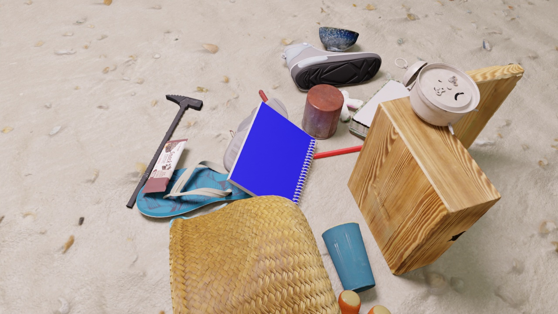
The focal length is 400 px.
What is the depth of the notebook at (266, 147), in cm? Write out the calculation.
Edges: (287, 118), (252, 196)
Actual span parallel to the image plane ≈ 18.5 cm
Span in pixels = √((287 - 252)² + (196 - 118)²) = 85 px
Depth = focal length × actual span / span in pixels = 400 × 18.5 / 85 = 87.1 cm
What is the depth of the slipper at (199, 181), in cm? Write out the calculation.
Edges: (140, 212), (238, 188)
Actual span parallel to the image plane ≈ 21.6 cm
Span in pixels = √((238 - 140)² + (212 - 188)²) = 101 px
Depth = focal length × actual span / span in pixels = 400 × 21.6 / 101 = 85.5 cm
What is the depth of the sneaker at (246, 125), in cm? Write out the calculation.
Edges: (223, 162), (284, 105)
Actual span parallel to the image plane ≈ 19.1 cm
Span in pixels = √((284 - 223)² + (162 - 105)²) = 83 px
Depth = focal length × actual span / span in pixels = 400 × 19.1 / 83 = 92.0 cm
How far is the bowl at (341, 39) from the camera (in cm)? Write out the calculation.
Edges: (318, 33), (357, 38)
Actual span parallel to the image plane ≈ 11.2 cm
Span in pixels = √((357 - 318)² + (38 - 33)²) = 39 px
Depth = focal length × actual span / span in pixels = 400 × 11.2 / 39 = 114.9 cm
